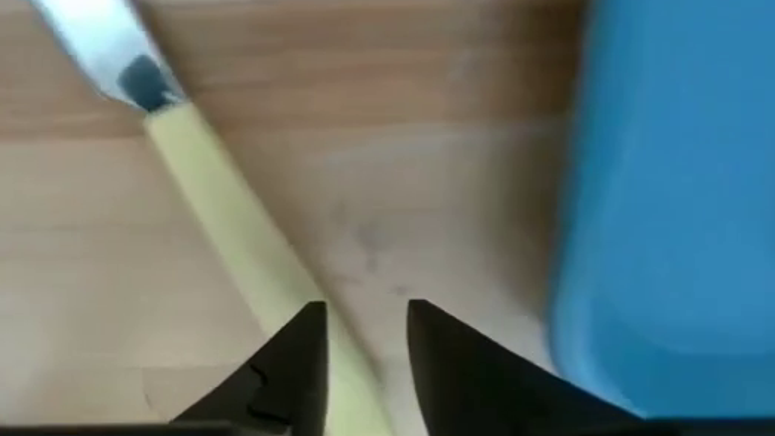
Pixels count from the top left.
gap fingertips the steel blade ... 85 millimeters
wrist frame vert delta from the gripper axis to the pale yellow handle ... 21 millimeters up
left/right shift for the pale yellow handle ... 32 millimeters left
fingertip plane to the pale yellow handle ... 11 millimeters
